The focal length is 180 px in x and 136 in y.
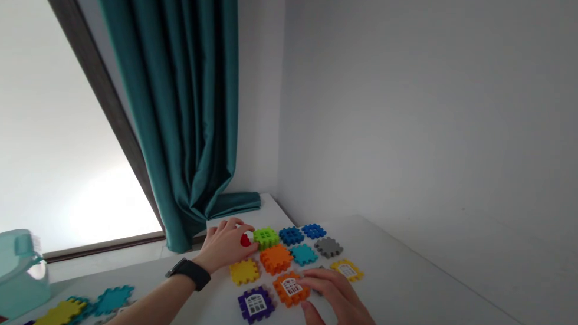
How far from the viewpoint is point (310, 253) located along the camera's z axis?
41.1 centimetres

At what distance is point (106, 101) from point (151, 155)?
1.013 ft

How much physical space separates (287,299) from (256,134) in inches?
35.73

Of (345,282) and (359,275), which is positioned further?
(359,275)

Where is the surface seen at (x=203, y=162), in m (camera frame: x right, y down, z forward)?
(-0.360, 0.002, 0.737)

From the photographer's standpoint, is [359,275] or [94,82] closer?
[359,275]

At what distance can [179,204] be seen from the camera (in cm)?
84.1

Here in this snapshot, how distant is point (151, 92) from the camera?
0.561 meters

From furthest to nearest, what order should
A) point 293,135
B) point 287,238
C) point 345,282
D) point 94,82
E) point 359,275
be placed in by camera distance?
point 293,135, point 94,82, point 287,238, point 359,275, point 345,282

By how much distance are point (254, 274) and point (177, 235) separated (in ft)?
2.732

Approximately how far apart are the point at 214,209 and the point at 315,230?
661 mm

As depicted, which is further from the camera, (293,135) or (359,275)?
(293,135)

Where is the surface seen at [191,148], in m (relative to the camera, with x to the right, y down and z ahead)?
(-0.411, -0.077, 0.741)

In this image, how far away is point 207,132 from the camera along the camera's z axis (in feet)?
2.223

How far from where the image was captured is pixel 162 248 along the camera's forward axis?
1142mm

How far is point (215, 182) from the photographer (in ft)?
3.230

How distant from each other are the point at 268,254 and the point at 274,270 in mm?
44

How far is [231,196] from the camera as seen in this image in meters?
1.085

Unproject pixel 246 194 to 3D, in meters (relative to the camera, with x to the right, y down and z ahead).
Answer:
(-0.264, 0.266, 1.110)

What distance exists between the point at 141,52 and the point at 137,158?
0.547 meters

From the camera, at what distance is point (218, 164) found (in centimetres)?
90.9

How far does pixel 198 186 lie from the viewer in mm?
775

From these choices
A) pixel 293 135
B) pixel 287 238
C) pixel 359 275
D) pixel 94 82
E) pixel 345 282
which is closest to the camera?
pixel 345 282
